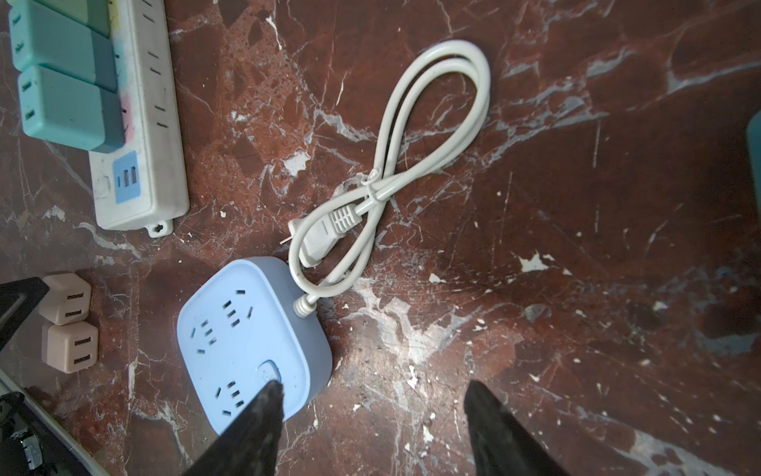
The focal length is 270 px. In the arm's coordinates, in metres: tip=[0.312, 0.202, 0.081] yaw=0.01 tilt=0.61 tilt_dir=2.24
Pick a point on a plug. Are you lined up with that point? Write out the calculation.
Plug: pixel (64, 304)
Going straight down, the gripper lands at: (414, 329)
Offset right in the image ≈ -0.355 m
Offset up in the image ≈ -0.009 m (measured in the arm's xy plane; from this camera angle, the point appears above the landing spot)
Image right, in the arm's axes = (cos(yaw), sin(yaw)) = (cos(0.01), sin(0.01)) = (1.000, 0.010)
Image up, in the arm's axes = (-sin(yaw), cos(yaw)) = (-0.010, 1.000)
Move = offset right * image right + offset up * image up = -0.355 * (1.000, 0.010) + (-0.009) * (-0.010, 1.000) = (-0.355, -0.013) m
Goal = tip + move = (0.312, 0.202) + (-0.355, -0.013) = (-0.043, 0.189) m
Length of the move = sqrt((-0.355)^2 + (-0.013)^2) = 0.355 m
Lined up (within 0.02 m)? 0.355 >= 0.02, so no
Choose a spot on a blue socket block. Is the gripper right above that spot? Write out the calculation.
Blue socket block: pixel (69, 111)
Going straight down, the gripper lands at: (414, 329)
Offset right in the image ≈ -0.222 m
Offset up in the image ≈ 0.134 m
Image right, in the arm's axes = (cos(yaw), sin(yaw)) = (cos(0.01), sin(0.01)) = (1.000, 0.010)
Image up, in the arm's axes = (-sin(yaw), cos(yaw)) = (-0.010, 1.000)
Move = offset right * image right + offset up * image up = -0.222 * (1.000, 0.010) + 0.134 * (-0.010, 1.000) = (-0.223, 0.132) m
Goal = tip + move = (0.312, 0.202) + (-0.223, 0.132) = (0.089, 0.334) m
Length of the move = sqrt((-0.223)^2 + 0.132^2) = 0.259 m
Lined up (within 0.02 m)? 0.259 >= 0.02, so no
